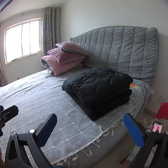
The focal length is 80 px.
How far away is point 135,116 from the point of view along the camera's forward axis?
403mm

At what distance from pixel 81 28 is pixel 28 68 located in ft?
6.65

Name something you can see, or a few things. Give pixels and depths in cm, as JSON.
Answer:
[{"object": "folded black quilted jacket", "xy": [98, 90], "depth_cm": 32.3}, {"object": "grey bed", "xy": [41, 98], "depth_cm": 58.7}]

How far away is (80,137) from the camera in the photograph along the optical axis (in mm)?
274

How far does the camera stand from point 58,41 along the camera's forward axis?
7.758ft

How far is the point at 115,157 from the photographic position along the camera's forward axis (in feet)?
1.23

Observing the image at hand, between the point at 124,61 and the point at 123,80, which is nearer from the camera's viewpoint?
the point at 123,80

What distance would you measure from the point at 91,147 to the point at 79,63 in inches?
46.54

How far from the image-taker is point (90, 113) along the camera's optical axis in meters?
0.34

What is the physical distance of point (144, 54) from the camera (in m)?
0.56

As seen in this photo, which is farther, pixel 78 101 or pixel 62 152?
pixel 78 101

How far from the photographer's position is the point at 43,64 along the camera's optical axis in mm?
1323

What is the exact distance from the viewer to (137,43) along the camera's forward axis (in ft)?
1.95

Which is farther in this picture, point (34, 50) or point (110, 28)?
point (34, 50)

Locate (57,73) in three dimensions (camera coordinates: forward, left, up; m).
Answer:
(1.037, 0.365, 0.145)

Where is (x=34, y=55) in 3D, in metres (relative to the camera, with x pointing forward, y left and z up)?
(2.166, 1.667, 0.983)

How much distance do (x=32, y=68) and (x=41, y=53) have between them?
578 mm

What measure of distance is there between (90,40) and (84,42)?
0.18m
